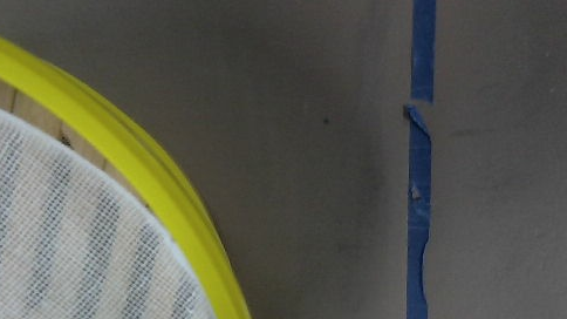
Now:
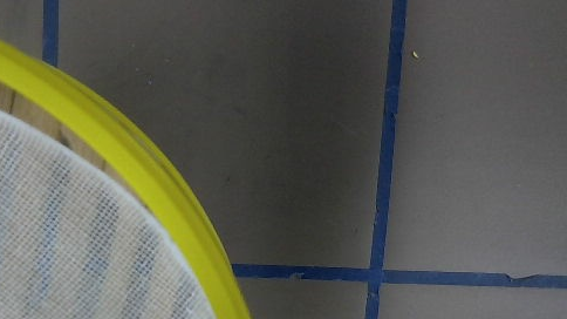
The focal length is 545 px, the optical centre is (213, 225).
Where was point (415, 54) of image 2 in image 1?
out of view
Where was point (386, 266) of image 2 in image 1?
out of view
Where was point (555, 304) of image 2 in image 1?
out of view
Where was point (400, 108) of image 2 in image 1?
out of view
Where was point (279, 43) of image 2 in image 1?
out of view
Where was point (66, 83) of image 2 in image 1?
moved
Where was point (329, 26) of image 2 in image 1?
out of view
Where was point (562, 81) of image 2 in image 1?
out of view
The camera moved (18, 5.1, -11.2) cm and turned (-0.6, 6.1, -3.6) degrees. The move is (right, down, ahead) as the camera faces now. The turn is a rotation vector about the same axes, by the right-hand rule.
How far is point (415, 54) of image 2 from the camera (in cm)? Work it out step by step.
In image 1: out of view, so can't triangulate
Depth by eye: about 37.9 cm
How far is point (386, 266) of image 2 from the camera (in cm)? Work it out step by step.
In image 1: out of view, so can't triangulate
Depth by eye: about 40.0 cm
